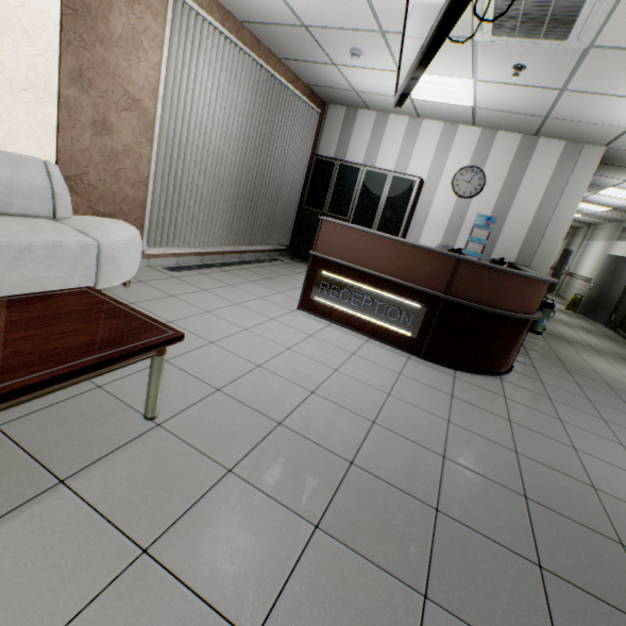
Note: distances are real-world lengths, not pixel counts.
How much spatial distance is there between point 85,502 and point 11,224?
2.22 m

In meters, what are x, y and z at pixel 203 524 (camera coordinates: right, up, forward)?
(-0.46, -0.88, 1.45)

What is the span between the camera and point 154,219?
13.8 ft

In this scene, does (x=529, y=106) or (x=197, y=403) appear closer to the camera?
(x=197, y=403)

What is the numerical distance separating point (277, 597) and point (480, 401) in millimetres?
2617

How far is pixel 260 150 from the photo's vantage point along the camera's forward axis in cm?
558

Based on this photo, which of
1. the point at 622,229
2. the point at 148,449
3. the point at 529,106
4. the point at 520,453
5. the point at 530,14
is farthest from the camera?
the point at 622,229

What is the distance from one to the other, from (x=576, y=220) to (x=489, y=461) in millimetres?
16382

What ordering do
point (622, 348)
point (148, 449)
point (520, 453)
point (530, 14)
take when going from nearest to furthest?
point (148, 449) → point (520, 453) → point (530, 14) → point (622, 348)

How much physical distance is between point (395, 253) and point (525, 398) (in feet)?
6.66

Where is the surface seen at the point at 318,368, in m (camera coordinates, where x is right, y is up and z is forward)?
(0.05, -0.49, 3.02)

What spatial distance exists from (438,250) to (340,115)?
16.3 ft

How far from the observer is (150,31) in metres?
3.47

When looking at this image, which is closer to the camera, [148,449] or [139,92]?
[148,449]

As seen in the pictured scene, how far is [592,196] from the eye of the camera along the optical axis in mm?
9004

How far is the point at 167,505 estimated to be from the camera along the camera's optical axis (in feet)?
4.88

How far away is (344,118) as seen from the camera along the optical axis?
6.96 metres

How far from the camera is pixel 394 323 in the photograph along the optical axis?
3883 millimetres

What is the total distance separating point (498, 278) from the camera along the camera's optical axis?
3464 mm

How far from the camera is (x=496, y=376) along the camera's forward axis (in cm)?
395

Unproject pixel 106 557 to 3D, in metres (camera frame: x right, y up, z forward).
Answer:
(-0.74, -0.88, 1.25)

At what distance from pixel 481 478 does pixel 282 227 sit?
586 centimetres

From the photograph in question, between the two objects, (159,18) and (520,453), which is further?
(159,18)
